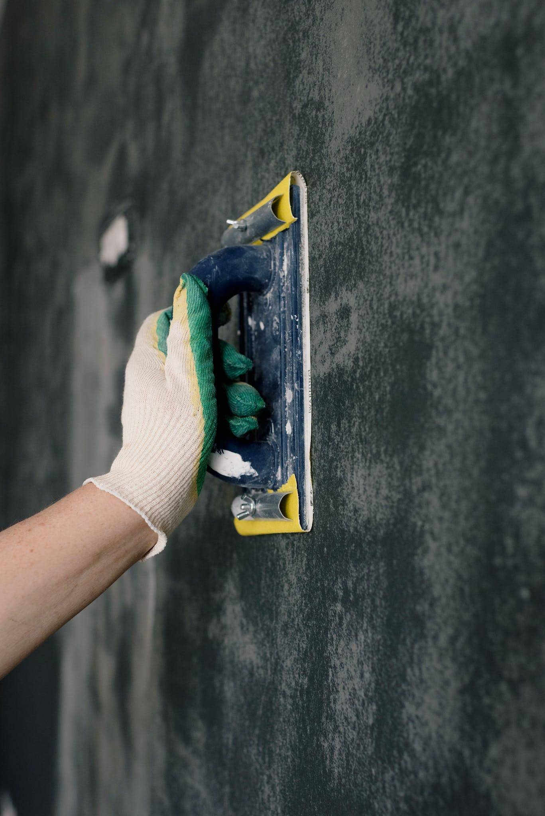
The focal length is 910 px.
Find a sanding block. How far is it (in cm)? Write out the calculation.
Pixel: (274, 357)
Opposite edges: (266, 195), (271, 530)
Size in the image = sqrt((271 - 266)^2 + (530 - 195)^2) = 335 px
Actual size ≈ 21.7 cm
Depth = focal length * actual size / size in the image = 910 * 21.7 / 335 = 58.9 cm
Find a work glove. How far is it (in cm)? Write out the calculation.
Pixel: (174, 411)
Opposite edges: (144, 558), (203, 284)
Size in the image = sqrt((203 - 144)^2 + (558 - 284)^2) = 280 px
Actual size ≈ 17.1 cm
Depth = focal length * actual size / size in the image = 910 * 17.1 / 280 = 55.6 cm
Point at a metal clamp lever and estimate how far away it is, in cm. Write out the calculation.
Pixel: (259, 506)
Opposite edges: (231, 507), (281, 504)
Size in the image = sqrt((281 - 231)^2 + (507 - 504)^2) = 50 px
Actual size ≈ 3.3 cm
Depth = focal length * actual size / size in the image = 910 * 3.3 / 50 = 60.1 cm
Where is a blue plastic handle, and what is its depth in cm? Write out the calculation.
Pixel: (224, 287)
Opposite edges: (234, 248), (243, 485)
Size in the image = sqrt((243 - 234)^2 + (485 - 248)^2) = 237 px
Actual size ≈ 15.3 cm
Depth = focal length * actual size / size in the image = 910 * 15.3 / 237 = 58.7 cm
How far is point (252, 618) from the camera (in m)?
0.64
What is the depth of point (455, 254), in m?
0.46
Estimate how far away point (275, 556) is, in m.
0.61
